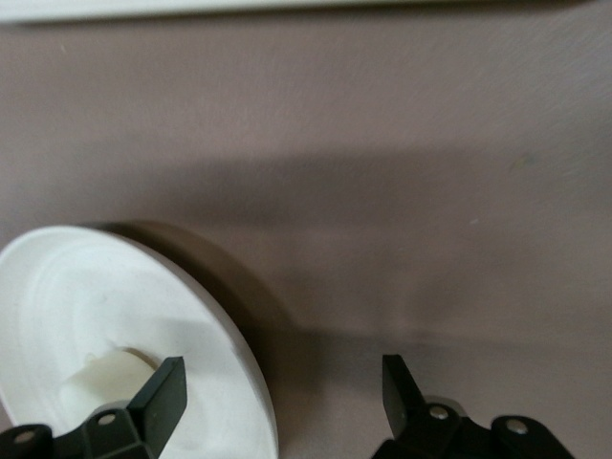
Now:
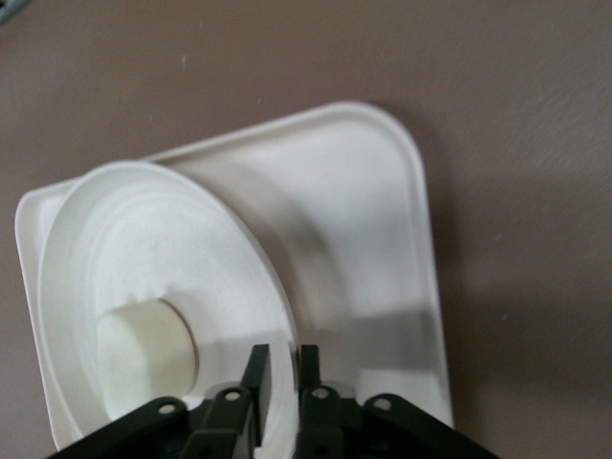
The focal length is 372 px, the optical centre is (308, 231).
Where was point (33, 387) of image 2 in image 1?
out of view
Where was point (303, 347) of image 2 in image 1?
on the gripper
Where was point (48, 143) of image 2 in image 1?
out of view
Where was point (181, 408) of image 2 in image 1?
on the gripper
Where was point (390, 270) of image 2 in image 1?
out of view
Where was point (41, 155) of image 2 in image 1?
out of view
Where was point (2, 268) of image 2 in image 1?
out of view
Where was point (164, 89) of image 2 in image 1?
out of view
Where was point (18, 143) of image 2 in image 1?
out of view
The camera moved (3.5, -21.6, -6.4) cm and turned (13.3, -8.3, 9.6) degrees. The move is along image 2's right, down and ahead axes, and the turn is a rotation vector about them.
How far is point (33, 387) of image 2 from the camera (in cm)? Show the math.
Match in image 1: out of view, so can't triangulate
Depth by eye ≈ 33.2 cm
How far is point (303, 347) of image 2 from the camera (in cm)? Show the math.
Match in image 1: it moves with the camera, so can't triangulate
Depth by eye ≈ 15.5 cm
